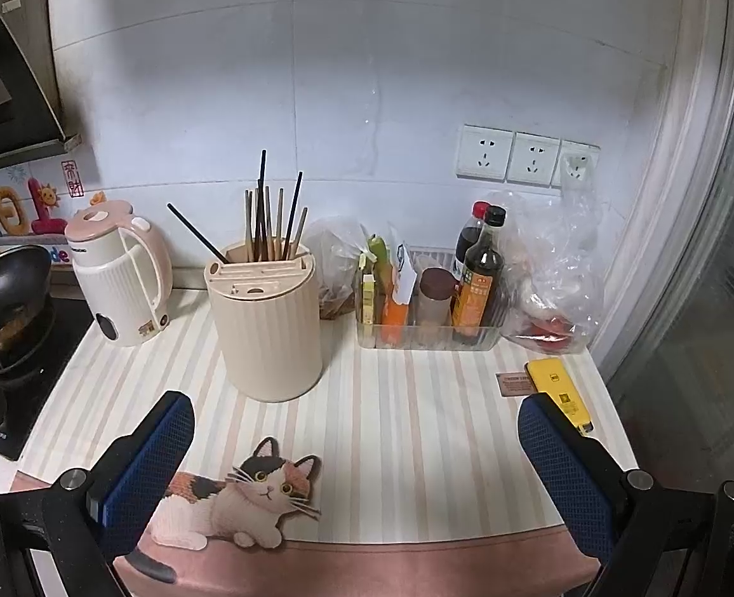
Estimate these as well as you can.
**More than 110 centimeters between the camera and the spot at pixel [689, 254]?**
No.

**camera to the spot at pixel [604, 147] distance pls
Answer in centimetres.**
57.4 centimeters.

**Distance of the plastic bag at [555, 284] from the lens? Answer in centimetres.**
58.9 centimeters.

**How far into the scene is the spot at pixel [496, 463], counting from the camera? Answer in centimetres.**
50.3 centimeters.

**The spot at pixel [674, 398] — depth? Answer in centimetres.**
54.7 centimeters.

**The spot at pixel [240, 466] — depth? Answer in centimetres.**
48.4 centimeters.

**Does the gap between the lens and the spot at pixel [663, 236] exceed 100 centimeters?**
No.

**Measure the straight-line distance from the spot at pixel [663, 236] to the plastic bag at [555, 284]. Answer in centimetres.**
22.3 centimeters.

